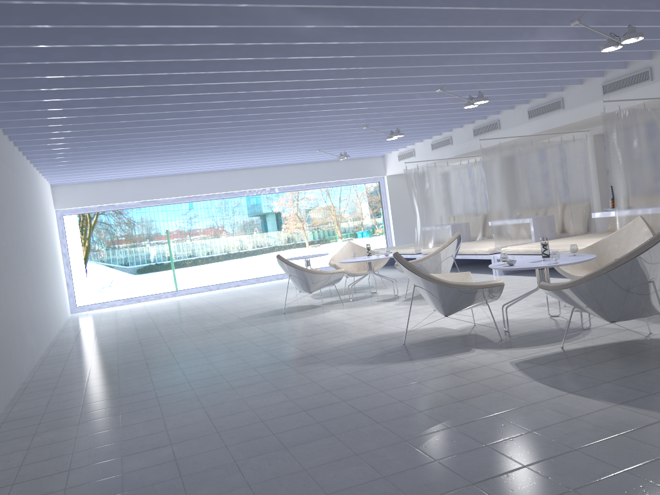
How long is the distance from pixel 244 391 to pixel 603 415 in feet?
7.31

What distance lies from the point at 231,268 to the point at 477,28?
9789 mm

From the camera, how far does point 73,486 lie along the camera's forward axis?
8.70ft

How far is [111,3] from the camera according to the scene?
3.25m

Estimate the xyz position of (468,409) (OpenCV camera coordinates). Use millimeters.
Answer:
(723, 843, 2973)

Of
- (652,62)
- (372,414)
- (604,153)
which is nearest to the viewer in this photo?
(372,414)

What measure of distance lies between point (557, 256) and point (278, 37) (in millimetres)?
2671

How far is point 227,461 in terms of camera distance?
270 centimetres

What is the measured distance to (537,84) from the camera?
734cm

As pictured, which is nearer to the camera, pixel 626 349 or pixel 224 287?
pixel 626 349

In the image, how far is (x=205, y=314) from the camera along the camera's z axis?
8.27 meters

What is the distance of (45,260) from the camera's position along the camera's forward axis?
816 cm

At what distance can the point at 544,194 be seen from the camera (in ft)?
28.1

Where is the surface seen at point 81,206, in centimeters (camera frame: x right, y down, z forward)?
(-475, -78, 1092)

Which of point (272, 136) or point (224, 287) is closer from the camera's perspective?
point (272, 136)

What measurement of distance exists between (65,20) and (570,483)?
3.62 meters

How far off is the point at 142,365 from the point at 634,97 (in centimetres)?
635

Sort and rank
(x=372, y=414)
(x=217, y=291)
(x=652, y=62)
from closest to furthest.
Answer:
(x=372, y=414), (x=652, y=62), (x=217, y=291)

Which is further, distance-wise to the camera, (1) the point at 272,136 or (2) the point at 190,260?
(2) the point at 190,260

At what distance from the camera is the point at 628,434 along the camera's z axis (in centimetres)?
243

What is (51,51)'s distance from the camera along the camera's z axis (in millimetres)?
4075

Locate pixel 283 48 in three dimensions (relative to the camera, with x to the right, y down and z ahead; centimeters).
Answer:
(-38, -163, 468)

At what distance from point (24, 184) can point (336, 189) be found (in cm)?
857
